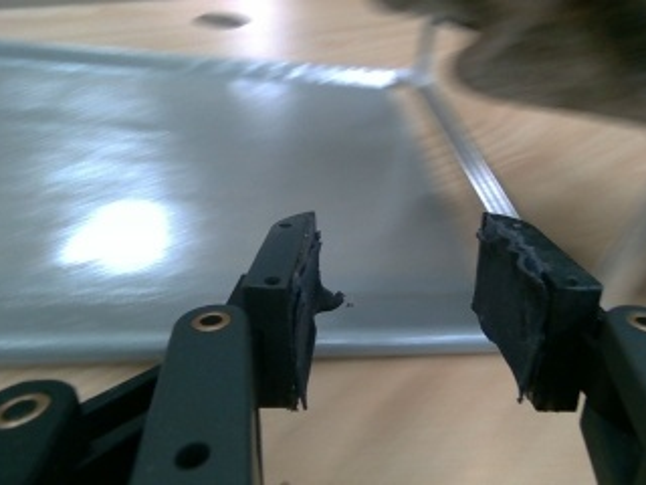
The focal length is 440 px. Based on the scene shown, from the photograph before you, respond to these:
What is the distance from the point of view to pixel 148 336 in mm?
156

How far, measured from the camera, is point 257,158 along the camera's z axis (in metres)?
0.249

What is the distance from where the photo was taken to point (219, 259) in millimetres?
190

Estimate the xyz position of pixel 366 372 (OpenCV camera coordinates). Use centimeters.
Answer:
(1.5, 4.6, 15.3)

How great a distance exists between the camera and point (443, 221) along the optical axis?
0.219m

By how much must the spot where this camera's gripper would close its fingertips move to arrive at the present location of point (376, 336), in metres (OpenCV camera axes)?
(0.008, 0.040, 0.057)

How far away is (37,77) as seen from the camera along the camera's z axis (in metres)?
0.305

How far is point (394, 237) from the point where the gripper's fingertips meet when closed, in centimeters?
10.2

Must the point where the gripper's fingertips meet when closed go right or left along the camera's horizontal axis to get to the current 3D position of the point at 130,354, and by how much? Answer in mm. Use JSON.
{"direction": "left", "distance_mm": 76}

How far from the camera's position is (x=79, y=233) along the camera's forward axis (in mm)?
196

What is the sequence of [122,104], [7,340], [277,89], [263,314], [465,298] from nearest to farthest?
1. [263,314]
2. [7,340]
3. [465,298]
4. [122,104]
5. [277,89]

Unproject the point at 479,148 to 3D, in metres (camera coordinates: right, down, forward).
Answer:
(0.102, -0.061, 0.278)

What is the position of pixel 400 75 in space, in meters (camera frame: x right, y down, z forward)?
(0.065, -0.138, 0.359)

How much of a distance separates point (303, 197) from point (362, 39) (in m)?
0.265

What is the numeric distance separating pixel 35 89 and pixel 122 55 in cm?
7.5

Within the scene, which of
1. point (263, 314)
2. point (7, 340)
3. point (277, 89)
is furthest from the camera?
point (277, 89)

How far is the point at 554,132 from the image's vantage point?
30.5 centimetres

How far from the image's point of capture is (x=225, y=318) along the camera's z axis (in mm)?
70

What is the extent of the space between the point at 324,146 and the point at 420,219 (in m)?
0.081

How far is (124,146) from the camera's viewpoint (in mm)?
250

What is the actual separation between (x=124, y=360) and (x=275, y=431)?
56 millimetres

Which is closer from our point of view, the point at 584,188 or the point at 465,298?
the point at 465,298

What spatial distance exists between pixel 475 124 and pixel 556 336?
0.269 meters

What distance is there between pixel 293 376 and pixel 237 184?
16.8cm

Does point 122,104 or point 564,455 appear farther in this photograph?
point 122,104

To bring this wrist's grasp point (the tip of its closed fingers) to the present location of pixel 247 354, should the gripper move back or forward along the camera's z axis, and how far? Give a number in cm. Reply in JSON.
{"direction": "back", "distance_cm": 4.5}

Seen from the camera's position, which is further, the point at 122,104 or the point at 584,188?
the point at 122,104
